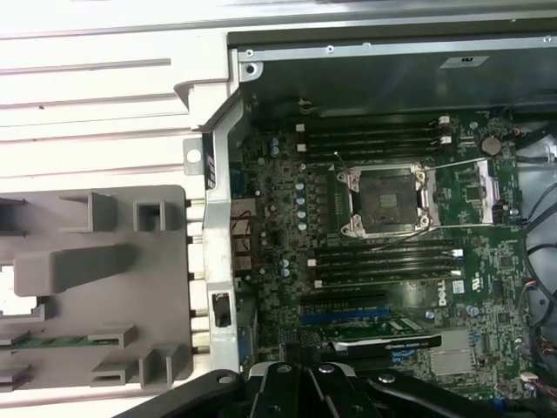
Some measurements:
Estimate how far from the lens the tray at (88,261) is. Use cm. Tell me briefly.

From where the picture was taken, the tray at (88,261) is about 28.0 centimeters away.

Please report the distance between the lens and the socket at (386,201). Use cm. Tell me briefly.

The range from the camera to the socket at (386,201) is 35.9 centimeters.

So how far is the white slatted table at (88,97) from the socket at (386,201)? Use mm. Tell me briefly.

The white slatted table at (88,97) and the socket at (386,201) are 342 millimeters apart.

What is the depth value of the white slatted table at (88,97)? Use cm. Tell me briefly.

The depth of the white slatted table at (88,97) is 37.6 centimeters.

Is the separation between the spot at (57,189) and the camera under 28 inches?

Yep.

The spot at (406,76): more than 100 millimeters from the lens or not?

Yep.

